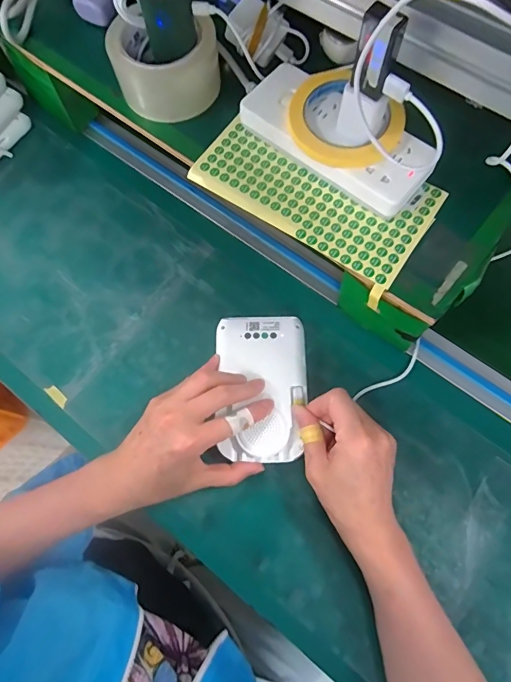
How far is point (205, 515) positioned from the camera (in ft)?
1.345

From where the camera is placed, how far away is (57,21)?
464 millimetres

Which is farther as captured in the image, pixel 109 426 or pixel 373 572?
pixel 109 426

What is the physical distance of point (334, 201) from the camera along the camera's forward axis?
0.393 metres

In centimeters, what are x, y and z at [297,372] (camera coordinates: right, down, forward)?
(4.4, 3.3, 42.9)

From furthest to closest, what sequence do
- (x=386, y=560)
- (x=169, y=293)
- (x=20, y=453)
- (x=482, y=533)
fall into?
(x=20, y=453), (x=169, y=293), (x=482, y=533), (x=386, y=560)

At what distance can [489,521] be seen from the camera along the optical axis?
39.9 cm

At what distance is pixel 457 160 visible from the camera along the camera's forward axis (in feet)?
1.293

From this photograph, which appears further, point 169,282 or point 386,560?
point 169,282

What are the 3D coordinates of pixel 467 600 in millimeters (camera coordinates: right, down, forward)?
(196, 240, 379)

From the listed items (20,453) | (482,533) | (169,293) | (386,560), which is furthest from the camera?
(20,453)

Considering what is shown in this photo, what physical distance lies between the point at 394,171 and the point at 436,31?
0.363ft

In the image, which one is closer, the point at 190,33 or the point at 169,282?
the point at 190,33

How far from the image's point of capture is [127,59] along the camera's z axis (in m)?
0.389

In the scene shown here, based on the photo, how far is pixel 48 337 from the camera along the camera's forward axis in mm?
466

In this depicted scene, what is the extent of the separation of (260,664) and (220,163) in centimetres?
59.5

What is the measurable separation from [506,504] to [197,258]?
1.389ft

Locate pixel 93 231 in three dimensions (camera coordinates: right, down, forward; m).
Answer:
(-0.200, -0.135, 0.507)

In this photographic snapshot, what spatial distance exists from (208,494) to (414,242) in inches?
12.37

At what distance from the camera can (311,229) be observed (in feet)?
1.259

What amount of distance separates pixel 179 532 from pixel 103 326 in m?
0.239

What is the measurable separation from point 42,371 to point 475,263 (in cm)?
45.2

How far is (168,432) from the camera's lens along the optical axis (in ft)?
1.178
